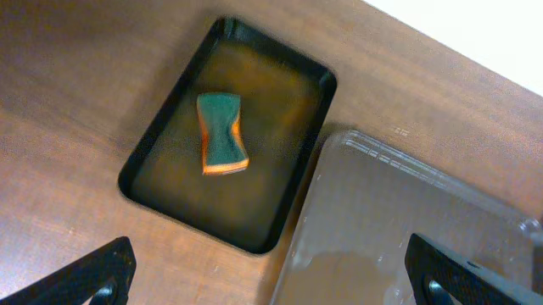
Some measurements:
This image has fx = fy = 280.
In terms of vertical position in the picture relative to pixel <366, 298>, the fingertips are further up.
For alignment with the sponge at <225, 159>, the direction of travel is left.
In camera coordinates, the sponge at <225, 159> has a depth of 33.3 cm.
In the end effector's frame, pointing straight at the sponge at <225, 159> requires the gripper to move down.
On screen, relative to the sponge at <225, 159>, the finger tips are lower.
